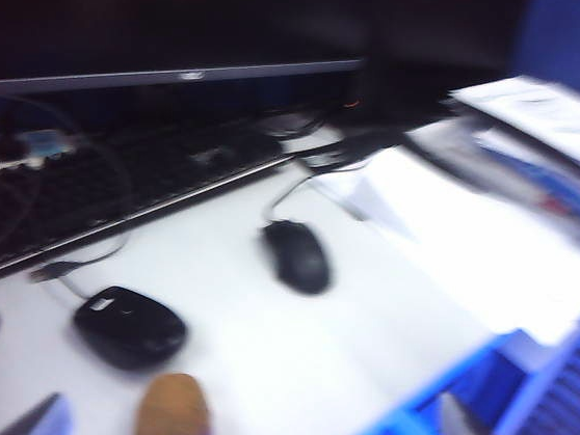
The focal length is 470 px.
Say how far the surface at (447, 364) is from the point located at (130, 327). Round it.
~29 cm

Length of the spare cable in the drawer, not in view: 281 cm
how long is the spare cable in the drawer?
281 cm

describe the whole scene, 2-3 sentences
A white desktop has two black wired mice on it, with a black keyboard and a dark monitor behind them. Papers are stacked on the right, and something blue sits in the lower right corner. A brown rounded object pokes in at the bottom edge, and the picture is blurry.

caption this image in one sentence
A blurry view of a white desk with two black wired mice, a black keyboard, a monitor and a pile of papers.

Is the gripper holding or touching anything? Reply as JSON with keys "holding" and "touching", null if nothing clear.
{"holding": null, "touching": null}

